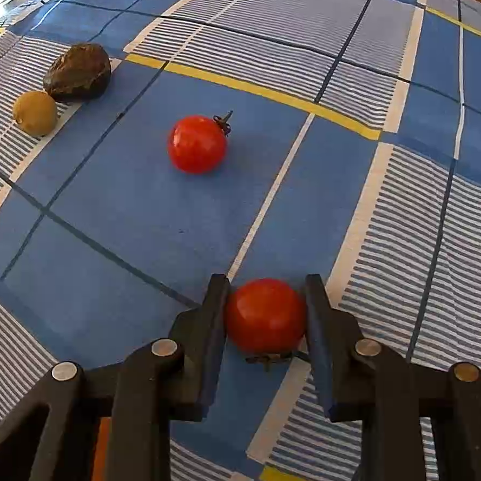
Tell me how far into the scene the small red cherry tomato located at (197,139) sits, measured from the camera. About 13.4 centimetres.
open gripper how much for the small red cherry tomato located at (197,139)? About 2.5 centimetres.
